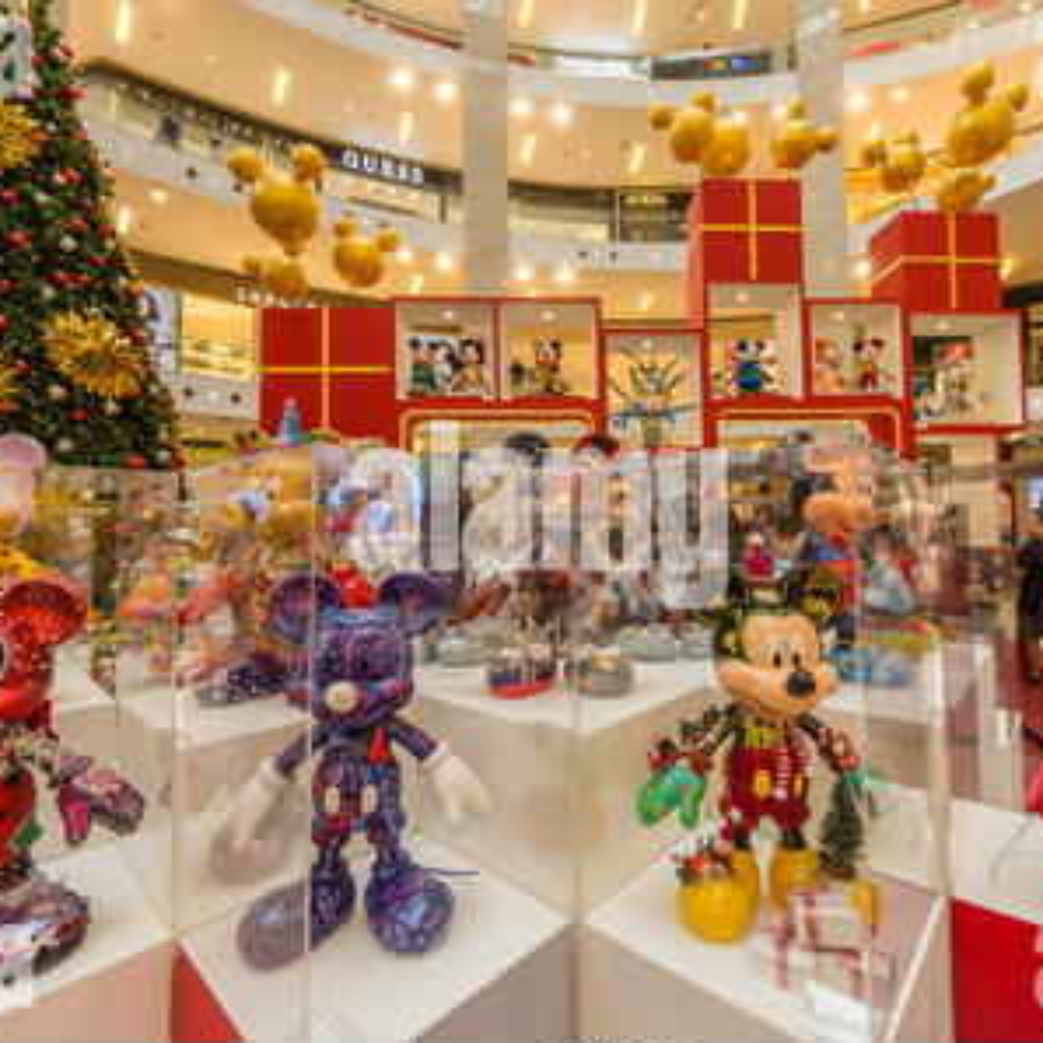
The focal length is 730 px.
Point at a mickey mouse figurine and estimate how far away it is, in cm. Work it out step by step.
Location: (351, 775)
Endpoints: (334, 932), (386, 579)
Span in the image = sqrt((386 - 334)^2 + (932 - 579)^2) = 357 px
Physical span ≈ 49.5 cm
Depth = focal length * physical span / span in the image = 730 * 49.5 / 357 = 101.2 cm
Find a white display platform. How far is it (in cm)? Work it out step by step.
Location: (397, 988)
Endpoints: (208, 985), (568, 960)
Span in the image = sqrt((568 - 208)^2 + (985 - 960)^2) = 361 px
Physical span ≈ 47.5 cm
Depth = focal length * physical span / span in the image = 730 * 47.5 / 361 = 96.1 cm
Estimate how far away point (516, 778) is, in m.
1.113
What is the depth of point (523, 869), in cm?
110.6
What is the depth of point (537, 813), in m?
1.095
